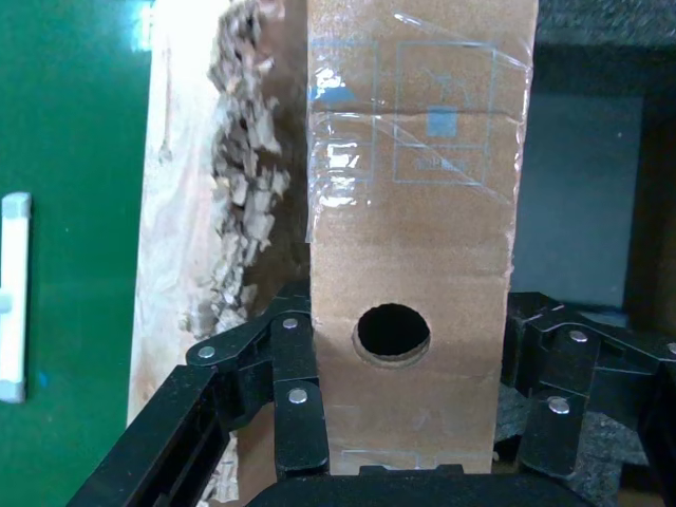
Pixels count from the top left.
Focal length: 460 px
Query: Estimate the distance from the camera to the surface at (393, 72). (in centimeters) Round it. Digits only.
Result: 11
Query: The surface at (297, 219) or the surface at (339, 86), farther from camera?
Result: surface at (297, 219)
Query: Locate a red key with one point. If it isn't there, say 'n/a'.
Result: n/a
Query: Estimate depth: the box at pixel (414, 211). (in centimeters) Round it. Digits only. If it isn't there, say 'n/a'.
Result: 12
